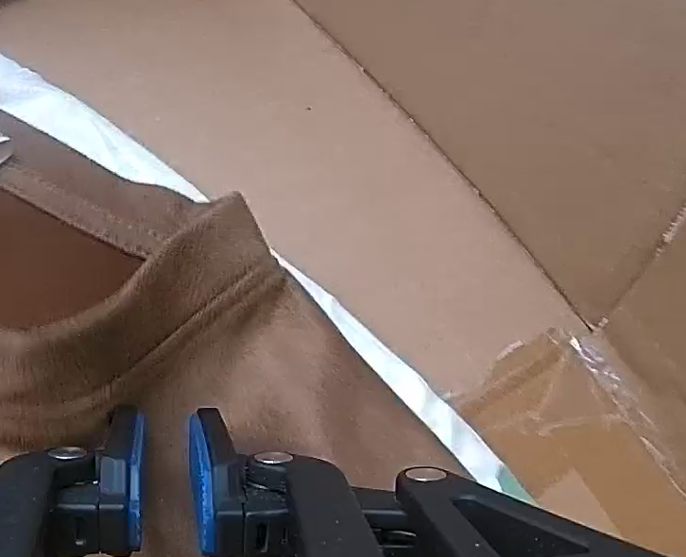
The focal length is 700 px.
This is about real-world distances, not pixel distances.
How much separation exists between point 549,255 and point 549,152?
38 mm

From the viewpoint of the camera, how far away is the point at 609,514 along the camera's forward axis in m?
0.195

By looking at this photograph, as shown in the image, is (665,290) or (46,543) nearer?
(46,543)

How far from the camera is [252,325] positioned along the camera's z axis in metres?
0.182

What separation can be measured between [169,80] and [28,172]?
0.101m

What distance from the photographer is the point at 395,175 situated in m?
0.271

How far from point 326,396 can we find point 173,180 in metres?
0.101

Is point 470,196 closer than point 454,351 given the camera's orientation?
No

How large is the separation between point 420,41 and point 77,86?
14.4 centimetres

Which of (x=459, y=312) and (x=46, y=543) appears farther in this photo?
(x=459, y=312)

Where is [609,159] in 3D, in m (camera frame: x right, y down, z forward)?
(0.090, -0.038, 0.221)

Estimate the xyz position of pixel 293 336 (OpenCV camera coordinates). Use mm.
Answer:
(-13, 15, 180)

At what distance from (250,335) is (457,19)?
0.153 m

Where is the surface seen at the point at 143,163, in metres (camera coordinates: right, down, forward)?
(-0.065, -0.038, 0.223)

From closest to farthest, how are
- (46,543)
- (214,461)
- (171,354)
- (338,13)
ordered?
(46,543)
(214,461)
(171,354)
(338,13)

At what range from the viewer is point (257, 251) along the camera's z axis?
7.41 inches

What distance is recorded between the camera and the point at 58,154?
205 millimetres

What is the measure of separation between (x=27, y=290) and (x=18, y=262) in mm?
10

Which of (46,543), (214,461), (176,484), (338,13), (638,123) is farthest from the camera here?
(338,13)

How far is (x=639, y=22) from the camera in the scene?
0.630 feet

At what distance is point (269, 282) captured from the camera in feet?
0.617

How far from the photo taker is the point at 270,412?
0.158m

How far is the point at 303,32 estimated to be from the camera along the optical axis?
1.057 feet
